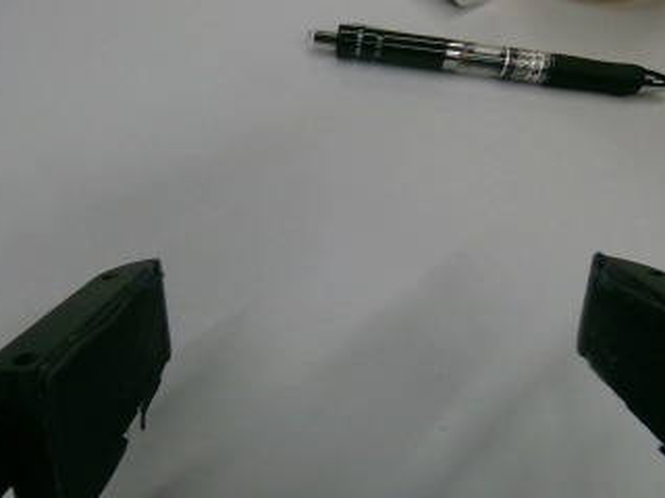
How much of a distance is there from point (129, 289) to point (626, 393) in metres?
0.088

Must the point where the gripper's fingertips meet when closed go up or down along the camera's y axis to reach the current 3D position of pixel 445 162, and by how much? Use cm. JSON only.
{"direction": "up", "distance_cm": 3.8}

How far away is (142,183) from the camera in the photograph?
14.2 centimetres

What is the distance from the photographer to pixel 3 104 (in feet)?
0.501

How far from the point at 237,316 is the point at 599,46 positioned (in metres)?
0.201

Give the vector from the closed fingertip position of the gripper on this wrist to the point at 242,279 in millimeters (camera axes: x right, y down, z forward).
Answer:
(-34, 1, 15)

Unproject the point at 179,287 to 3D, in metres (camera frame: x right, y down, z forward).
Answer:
(-0.043, 0.011, 0.125)

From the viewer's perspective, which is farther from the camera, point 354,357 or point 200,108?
point 200,108

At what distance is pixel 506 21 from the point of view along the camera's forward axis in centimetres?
20.8

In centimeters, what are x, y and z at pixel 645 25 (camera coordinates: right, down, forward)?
(15.1, -10.8, 21.7)

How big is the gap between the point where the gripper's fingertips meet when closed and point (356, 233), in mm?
29

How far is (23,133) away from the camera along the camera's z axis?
0.147 metres

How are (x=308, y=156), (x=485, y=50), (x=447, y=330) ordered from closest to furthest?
(x=447, y=330) → (x=308, y=156) → (x=485, y=50)

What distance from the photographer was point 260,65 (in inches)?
6.91

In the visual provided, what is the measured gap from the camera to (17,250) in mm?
126

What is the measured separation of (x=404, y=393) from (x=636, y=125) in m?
0.148

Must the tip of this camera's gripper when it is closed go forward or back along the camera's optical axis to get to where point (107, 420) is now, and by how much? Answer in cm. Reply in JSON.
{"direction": "back", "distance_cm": 4.8}

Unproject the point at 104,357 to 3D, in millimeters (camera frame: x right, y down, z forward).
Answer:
(-33, 16, 64)

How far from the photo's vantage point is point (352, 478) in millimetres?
105

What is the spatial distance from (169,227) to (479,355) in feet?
0.317

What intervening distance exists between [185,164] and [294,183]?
0.036 metres

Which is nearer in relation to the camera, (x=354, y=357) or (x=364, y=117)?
(x=354, y=357)

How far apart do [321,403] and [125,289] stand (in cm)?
6.1

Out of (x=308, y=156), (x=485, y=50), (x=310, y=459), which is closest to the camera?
(x=310, y=459)

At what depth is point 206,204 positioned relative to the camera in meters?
0.140

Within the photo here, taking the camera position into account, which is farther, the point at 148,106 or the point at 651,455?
the point at 148,106

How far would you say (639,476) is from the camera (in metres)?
0.111
